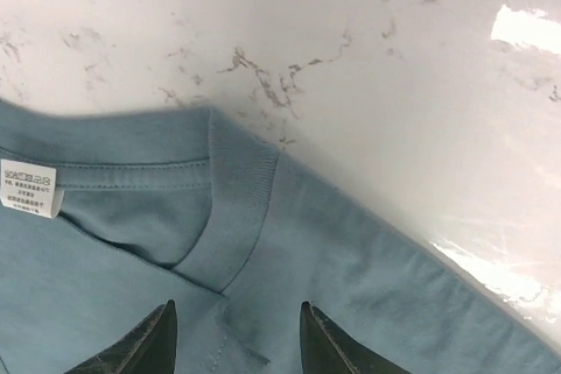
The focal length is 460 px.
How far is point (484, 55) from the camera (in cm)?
12.4
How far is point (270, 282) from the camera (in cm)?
18.3
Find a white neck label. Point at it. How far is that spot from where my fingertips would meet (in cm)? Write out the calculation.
Where the fingertips would meet: at (236, 315), depth ≈ 14.9 cm
White neck label: at (28, 188), depth ≈ 18.2 cm
Ahead = object depth − fingertip depth = 18.2 − 14.9 = 3.3 cm
Right of the fingertips ≈ -8.4 cm
Down from the fingertips ≈ -4.6 cm
Distance = √(ahead² + right² + down²) = √(3.3² + (-8.4)² + (-4.6)²) = 10.1 cm
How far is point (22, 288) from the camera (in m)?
0.23
